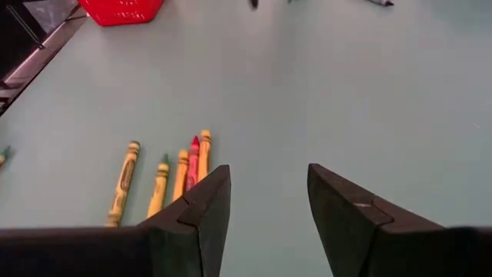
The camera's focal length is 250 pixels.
Left or right of the gripper: the yellow-orange crayon at [163, 168]? Answer: left
What is the red bin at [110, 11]'s position relative to the fingertips, in the tool frame (inches)? Answer: left 8.5 inches, up 4.0 inches, forward 12.7 inches
lateral delta fingertips to the yellow crayon at [124, 184]
Report lengths in inches. Answer: left 4.2 inches
The gripper must shift which way to line up with the red crayon at [192, 174], left or right? Answer: left
To have my jaws aim straight at the yellow crayon at [124, 184], which way in my camera view: up or down? Answer: down
